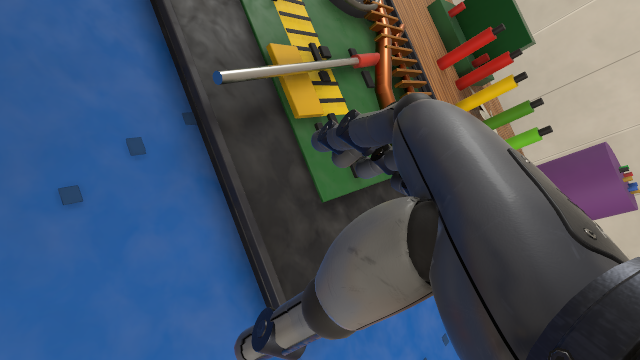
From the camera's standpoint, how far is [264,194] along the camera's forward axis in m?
0.471

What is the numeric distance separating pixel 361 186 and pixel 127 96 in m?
0.355

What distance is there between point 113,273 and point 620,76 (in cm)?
212.7

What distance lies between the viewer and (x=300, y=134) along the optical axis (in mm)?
546

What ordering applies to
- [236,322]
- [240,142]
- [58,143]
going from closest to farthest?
1. [58,143]
2. [236,322]
3. [240,142]

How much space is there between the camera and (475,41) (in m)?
1.070

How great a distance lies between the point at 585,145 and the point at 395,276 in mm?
2149

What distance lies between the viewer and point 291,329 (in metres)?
0.135

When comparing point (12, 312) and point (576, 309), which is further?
point (12, 312)

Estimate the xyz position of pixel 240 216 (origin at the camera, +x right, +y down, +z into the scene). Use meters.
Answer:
(-0.091, 0.042, 0.429)

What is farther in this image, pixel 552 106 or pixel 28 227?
pixel 552 106

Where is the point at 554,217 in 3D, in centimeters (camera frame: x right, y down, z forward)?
(5.2, 0.8, 8.2)

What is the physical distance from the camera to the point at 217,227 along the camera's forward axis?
42.3cm

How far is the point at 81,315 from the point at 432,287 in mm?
325

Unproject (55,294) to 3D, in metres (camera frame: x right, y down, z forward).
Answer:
(-0.213, 0.092, 0.302)

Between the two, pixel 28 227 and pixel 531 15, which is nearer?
pixel 28 227

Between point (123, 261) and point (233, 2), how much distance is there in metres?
0.405

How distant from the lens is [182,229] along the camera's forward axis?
0.394m

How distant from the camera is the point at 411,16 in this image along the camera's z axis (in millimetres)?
1142

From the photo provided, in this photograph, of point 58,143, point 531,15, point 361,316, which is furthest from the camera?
point 531,15

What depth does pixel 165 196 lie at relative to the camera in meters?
0.394

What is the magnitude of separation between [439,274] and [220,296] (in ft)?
1.158

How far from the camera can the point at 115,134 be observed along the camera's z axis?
380 millimetres
